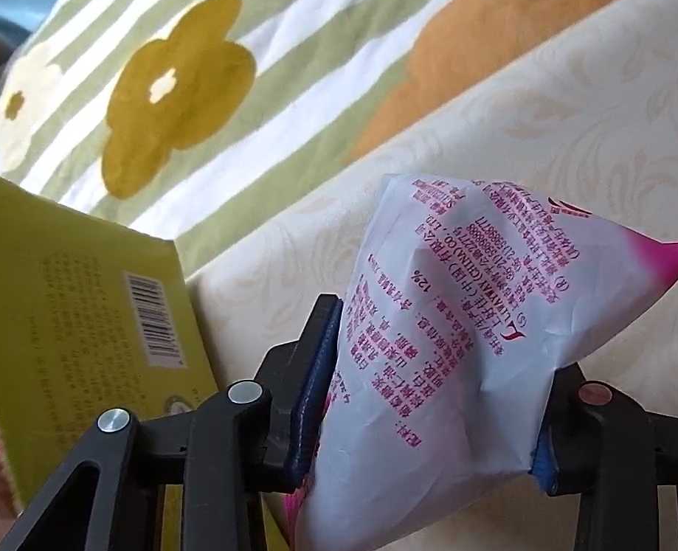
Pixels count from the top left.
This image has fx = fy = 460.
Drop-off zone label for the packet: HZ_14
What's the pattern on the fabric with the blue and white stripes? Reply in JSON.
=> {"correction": "the stripes are green and white, not blue and white", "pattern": "large flowers over stripes"}
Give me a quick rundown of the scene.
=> A black gripper is holding a crinkled white packet with pink printing over a cream patterned surface. A yellow-green box with a barcode sits on the left. Behind them is a green and white striped fabric with big flowers.
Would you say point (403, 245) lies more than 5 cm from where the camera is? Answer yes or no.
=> Yes
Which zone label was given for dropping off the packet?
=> The packet's drop-off zone label is HZ_14.
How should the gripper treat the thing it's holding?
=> Keep the grip light, since it's a soft wrapper that could crush or tear if squeezed hard.
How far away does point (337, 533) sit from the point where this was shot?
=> 7.9 cm
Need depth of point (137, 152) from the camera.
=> 54.6 cm
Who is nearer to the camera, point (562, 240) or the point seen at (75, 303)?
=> Point (562, 240)
